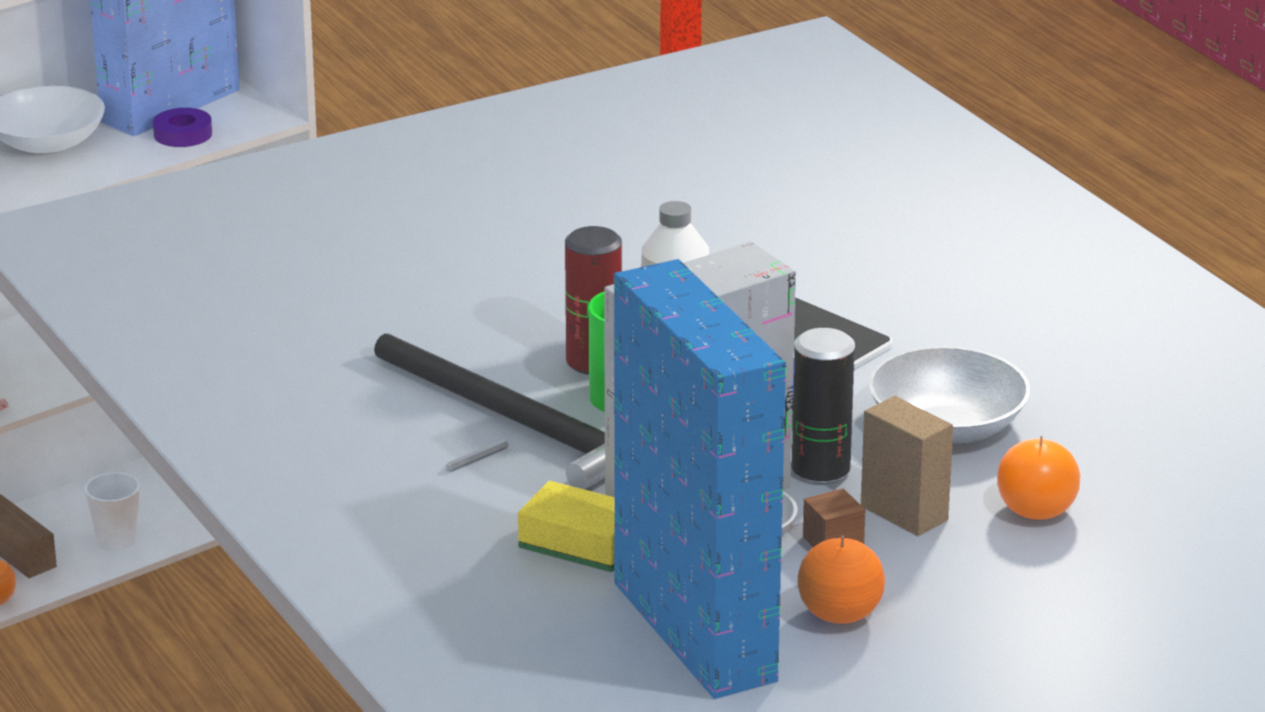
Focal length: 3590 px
From this vantage point, how far off is the can at 585,283? Round it.
3.3 m
How far does the bowl at 955,388 lie from the point of view of this shot? Round it.
3.3 m
What is the depth value of point 1067,445? Round it.
3.2 m
As seen in the photo, which lies farther from the camera: point 873,338 or point 535,20?
point 535,20
What's the range from the camera to point 368,550? Round it.
3.1 m
The sponge at 569,525 is how far from the camera? Round it.
3.1 m
